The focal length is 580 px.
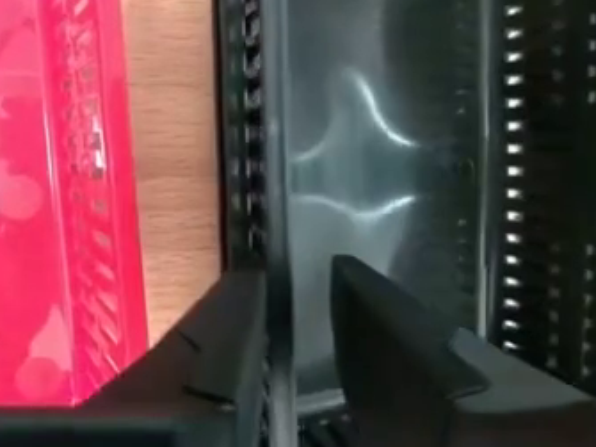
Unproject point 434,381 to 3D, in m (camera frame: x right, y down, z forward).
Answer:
(0.015, 0.017, 0.066)

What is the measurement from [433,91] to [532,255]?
60 millimetres

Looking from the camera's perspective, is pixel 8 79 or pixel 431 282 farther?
pixel 431 282

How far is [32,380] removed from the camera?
16.0cm

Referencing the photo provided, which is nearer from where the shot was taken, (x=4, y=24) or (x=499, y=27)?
(x=4, y=24)

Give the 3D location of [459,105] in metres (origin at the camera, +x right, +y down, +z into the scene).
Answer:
(0.052, -0.038, 0.194)

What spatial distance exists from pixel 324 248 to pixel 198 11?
79mm

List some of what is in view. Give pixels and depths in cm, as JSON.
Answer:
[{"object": "long wall", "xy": [251, 139], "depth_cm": 11.0}, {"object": "wood strip", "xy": [168, 139], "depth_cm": 16.8}]

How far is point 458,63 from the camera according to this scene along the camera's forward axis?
0.631ft

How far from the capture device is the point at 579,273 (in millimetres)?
174

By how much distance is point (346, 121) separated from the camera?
0.181 m

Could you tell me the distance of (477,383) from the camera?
0.215ft

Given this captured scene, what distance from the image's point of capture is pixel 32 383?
0.523ft

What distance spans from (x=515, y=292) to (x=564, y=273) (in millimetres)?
20

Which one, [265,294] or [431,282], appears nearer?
[265,294]

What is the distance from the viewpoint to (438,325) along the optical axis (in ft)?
0.267

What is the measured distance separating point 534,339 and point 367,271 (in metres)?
0.111

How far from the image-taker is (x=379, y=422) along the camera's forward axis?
8.4 cm
